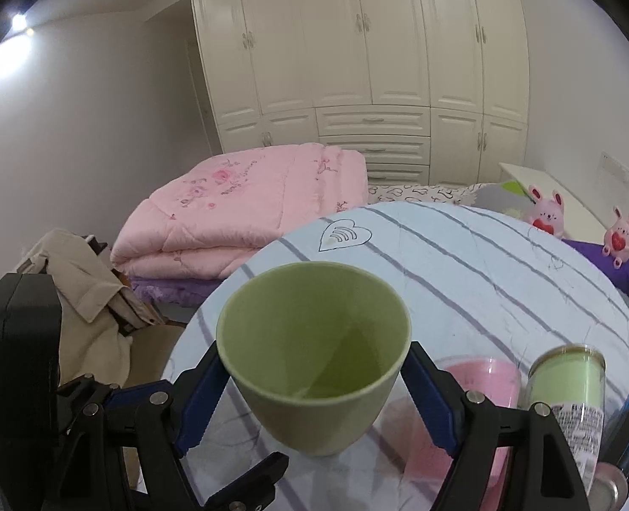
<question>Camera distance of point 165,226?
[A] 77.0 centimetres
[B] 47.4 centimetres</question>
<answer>[A] 77.0 centimetres</answer>
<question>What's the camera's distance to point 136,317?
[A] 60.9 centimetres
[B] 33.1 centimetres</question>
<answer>[A] 60.9 centimetres</answer>
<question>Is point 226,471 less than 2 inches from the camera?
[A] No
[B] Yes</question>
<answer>[A] No</answer>
